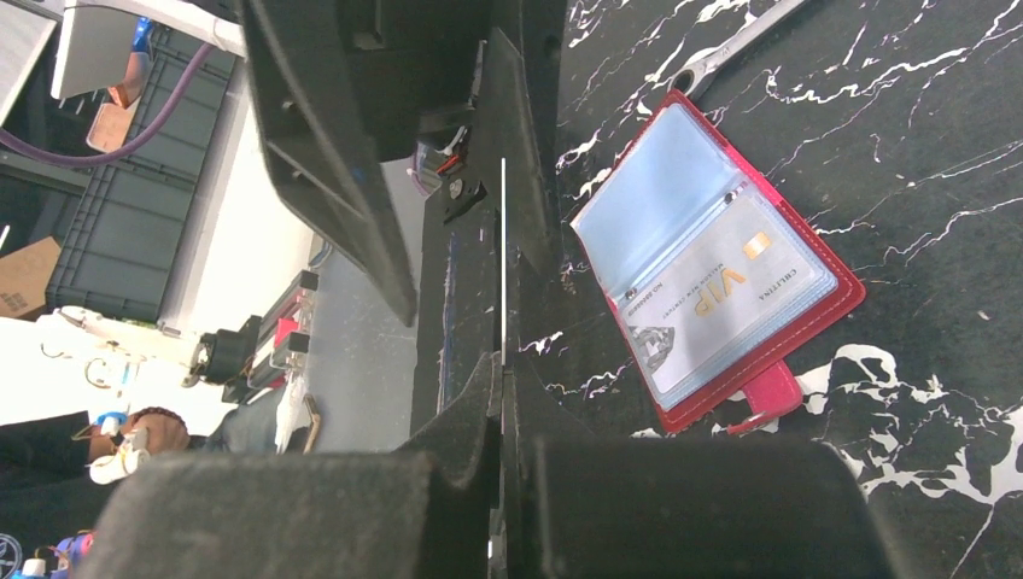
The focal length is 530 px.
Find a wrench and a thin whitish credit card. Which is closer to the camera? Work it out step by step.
Wrench: at (697, 72), depth ≈ 28.4 cm
Thin whitish credit card: at (740, 274), depth ≈ 22.9 cm
Depths: 22.9 < 28.4
Closer to the camera: thin whitish credit card
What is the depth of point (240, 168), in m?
2.395
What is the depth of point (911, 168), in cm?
19.4
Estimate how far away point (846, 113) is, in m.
0.219
